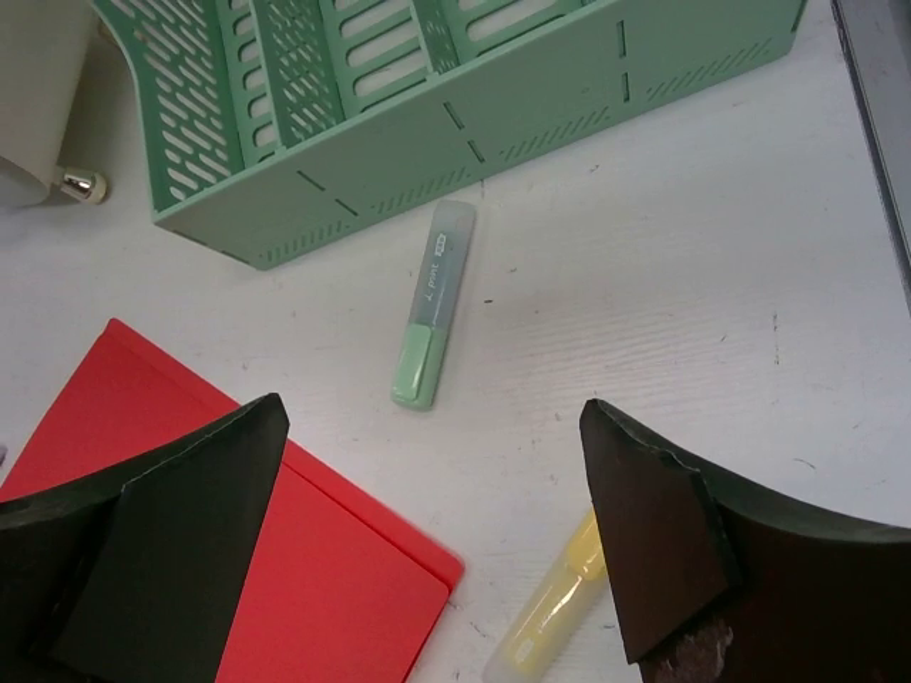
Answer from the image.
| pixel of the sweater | sweater not found |
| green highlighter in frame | yes |
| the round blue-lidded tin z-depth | not visible |
